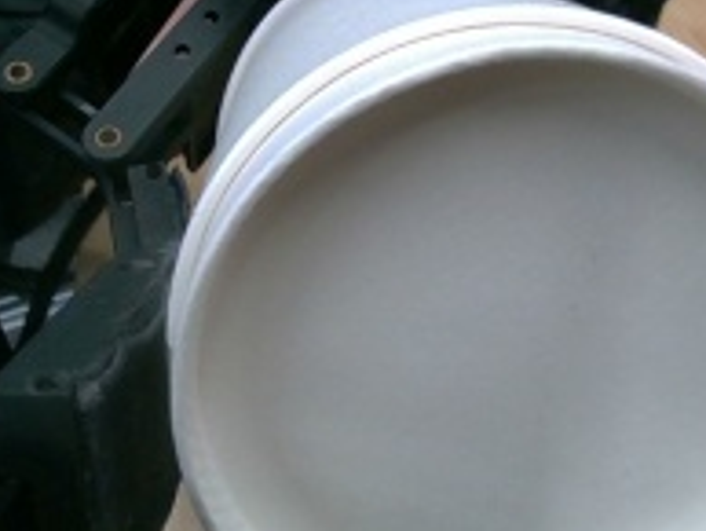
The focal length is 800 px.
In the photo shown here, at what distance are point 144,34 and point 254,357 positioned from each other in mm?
118

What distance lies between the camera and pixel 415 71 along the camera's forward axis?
0.06 meters

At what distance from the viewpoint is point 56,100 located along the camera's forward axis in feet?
0.53

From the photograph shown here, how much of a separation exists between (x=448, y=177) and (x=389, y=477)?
0.100ft

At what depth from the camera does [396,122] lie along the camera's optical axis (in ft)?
0.22

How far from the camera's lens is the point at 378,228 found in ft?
0.24

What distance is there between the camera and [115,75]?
170 millimetres

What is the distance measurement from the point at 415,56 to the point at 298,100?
0.037 feet

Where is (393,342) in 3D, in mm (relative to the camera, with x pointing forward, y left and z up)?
(76, -4, -7)

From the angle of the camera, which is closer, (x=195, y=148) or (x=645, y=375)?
(x=645, y=375)

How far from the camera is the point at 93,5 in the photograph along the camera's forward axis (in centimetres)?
15.8

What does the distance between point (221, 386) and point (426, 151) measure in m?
0.03

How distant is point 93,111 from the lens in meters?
0.16

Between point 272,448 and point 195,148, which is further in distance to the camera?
point 195,148

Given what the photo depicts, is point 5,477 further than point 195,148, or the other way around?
point 195,148

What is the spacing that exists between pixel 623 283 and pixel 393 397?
2.5cm

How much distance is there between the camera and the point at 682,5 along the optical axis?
433 mm

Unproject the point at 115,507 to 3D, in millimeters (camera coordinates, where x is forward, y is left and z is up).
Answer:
(74, 22, -22)

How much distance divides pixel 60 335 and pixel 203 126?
94 mm

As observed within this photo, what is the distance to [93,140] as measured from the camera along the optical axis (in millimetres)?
155

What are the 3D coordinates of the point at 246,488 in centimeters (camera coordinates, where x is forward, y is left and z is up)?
(7.8, 1.0, -2.2)
